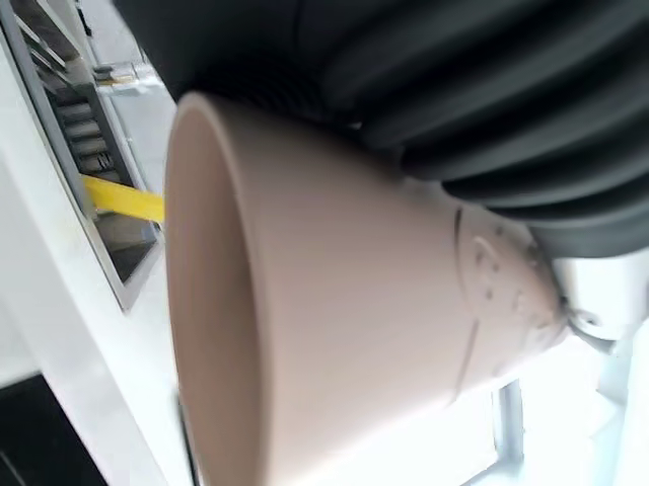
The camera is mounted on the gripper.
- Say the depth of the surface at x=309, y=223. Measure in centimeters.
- 6.2 cm from the camera.
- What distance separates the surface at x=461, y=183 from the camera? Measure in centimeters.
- The surface at x=461, y=183 sits about 7.2 cm away.
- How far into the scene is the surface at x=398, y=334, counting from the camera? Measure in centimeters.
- I'd estimate 7.3 cm.
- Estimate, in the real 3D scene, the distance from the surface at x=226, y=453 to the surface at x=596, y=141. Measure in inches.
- I get 4.9 in.
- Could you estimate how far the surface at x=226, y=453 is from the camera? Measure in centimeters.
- That's 10.1 cm.
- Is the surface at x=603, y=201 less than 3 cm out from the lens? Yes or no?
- no
